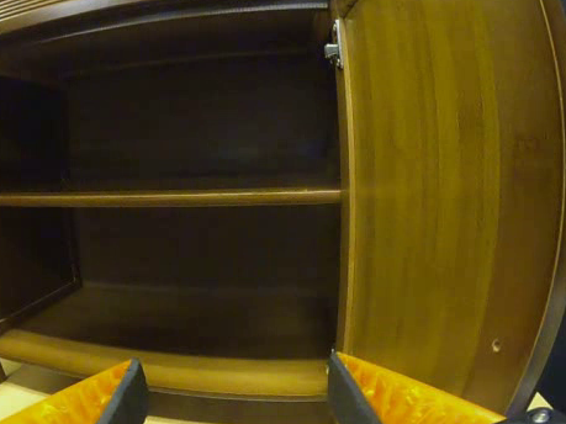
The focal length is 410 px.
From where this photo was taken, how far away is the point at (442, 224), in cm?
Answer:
Estimated at 18.2 centimetres.
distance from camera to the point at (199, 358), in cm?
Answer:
About 54.3 centimetres.
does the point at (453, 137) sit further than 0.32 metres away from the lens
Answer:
nope
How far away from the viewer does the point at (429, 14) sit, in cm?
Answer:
That's 15.8 centimetres.
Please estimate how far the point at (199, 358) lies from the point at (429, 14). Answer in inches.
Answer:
Around 21.9 inches.
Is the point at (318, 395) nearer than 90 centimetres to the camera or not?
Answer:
yep
